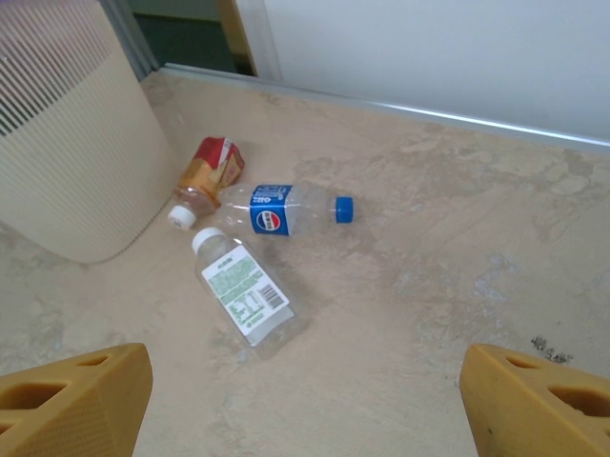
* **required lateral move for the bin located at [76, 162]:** left
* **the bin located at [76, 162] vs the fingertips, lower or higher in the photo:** higher
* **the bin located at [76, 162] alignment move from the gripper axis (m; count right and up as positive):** [-0.240, -0.043]
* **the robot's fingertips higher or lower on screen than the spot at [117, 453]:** higher
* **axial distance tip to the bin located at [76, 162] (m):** 0.305
